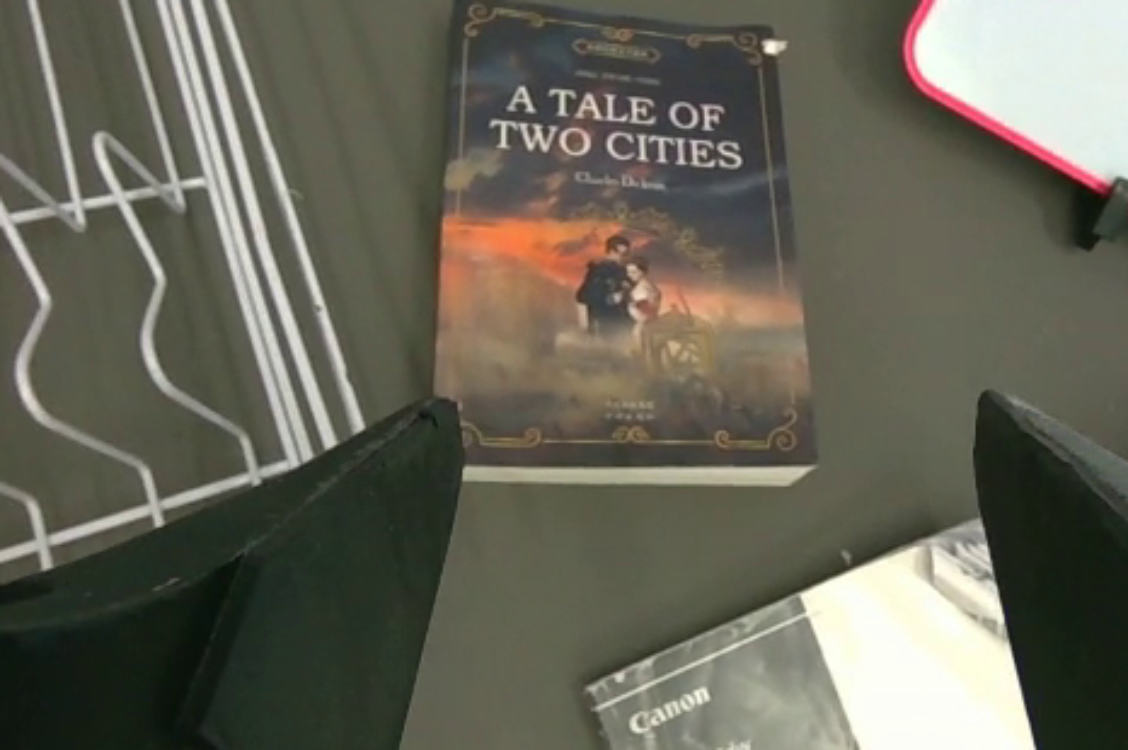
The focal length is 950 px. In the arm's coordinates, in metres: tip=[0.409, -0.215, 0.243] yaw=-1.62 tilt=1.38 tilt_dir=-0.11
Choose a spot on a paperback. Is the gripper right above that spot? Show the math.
Paperback: pixel (623, 272)
Going straight down, the gripper lands at: (515, 634)
Error right in the image ≈ 0.024 m
Error up in the image ≈ 0.136 m
Image right, in the arm's axes = (cos(yaw), sin(yaw)) = (cos(-1.62), sin(-1.62)) = (-0.049, -0.999)
Image up, in the arm's axes = (-sin(yaw), cos(yaw)) = (0.999, -0.049)
Move = error right × image right + error up × image up = 0.024 × (-0.049, -0.999) + 0.136 × (0.999, -0.049) = (0.135, -0.031) m
New position = tip + move = (0.409, -0.215) + (0.135, -0.031) = (0.544, -0.246) m
Distance to move = √(0.135² + (-0.031)²) = 0.139 m
Lined up (within 0.02 m)? 0.139 ≥ 0.02, so no
